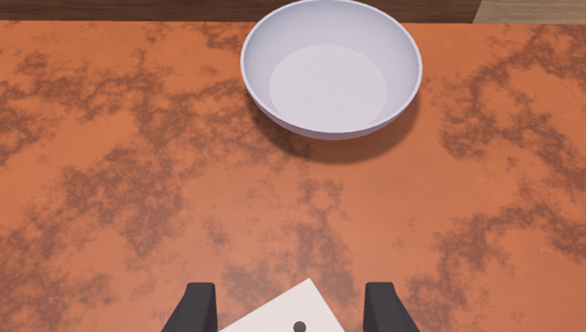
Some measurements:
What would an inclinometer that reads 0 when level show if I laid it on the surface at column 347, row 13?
About 69 degrees
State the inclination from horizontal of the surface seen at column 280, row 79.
About 0 degrees
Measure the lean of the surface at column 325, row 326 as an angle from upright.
About 90 degrees
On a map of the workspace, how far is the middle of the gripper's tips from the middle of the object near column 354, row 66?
About 18.3 centimetres
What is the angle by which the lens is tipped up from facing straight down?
About 32 degrees
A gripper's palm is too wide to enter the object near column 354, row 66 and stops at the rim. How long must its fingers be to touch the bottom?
About 2.6 centimetres
